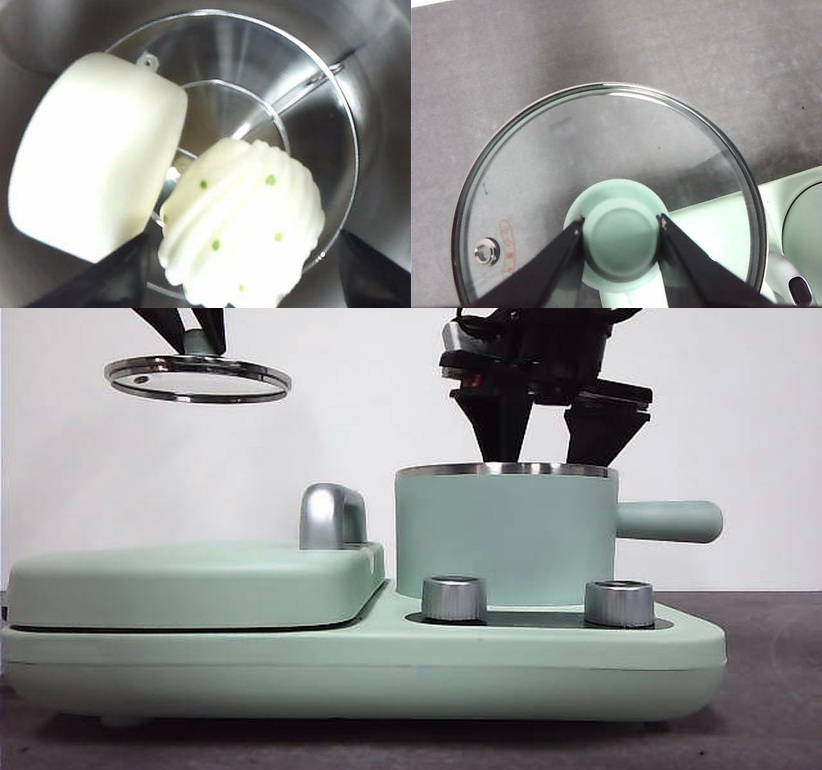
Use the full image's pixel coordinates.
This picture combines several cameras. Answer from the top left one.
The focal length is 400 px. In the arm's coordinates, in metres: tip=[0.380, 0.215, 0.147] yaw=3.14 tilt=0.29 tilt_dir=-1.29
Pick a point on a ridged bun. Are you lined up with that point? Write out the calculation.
Ridged bun: pixel (240, 221)
Going straight down, the gripper lands at: (246, 245)
Offset right in the image ≈ -0.001 m
Offset up in the image ≈ 0.009 m
Image right, in the arm's axes = (cos(yaw), sin(yaw)) = (cos(3.14), sin(3.14)) = (-1.000, 0.002)
Image up, in the arm's axes = (-sin(yaw), cos(yaw)) = (-0.002, -1.000)
Move = offset right * image right + offset up * image up = -0.001 * (-1.000, 0.002) + 0.009 * (-0.002, -1.000) = (0.001, -0.009) m
Target = tip + move = (0.380, 0.215) + (0.001, -0.009) = (0.381, 0.206) m
Length of the move = sqrt(0.001^2 + (-0.009)^2) = 0.009 m
Lined up (within 0.02 m)? 0.009 < 0.02, so yes
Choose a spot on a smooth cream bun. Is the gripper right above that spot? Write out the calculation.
Smooth cream bun: pixel (95, 154)
Going straight down, the gripper lands at: (246, 245)
Offset right in the image ≈ -0.038 m
Offset up in the image ≈ 0.029 m
Image right, in the arm's axes = (cos(yaw), sin(yaw)) = (cos(3.14), sin(3.14)) = (-1.000, 0.002)
Image up, in the arm's axes = (-sin(yaw), cos(yaw)) = (-0.002, -1.000)
Move = offset right * image right + offset up * image up = -0.038 * (-1.000, 0.002) + 0.029 * (-0.002, -1.000) = (0.038, -0.029) m
Target = tip + move = (0.380, 0.215) + (0.038, -0.029) = (0.418, 0.186) m
Length of the move = sqrt(0.038^2 + (-0.029)^2) = 0.048 m
Lined up (within 0.02 m)? 0.048 >= 0.02, so no
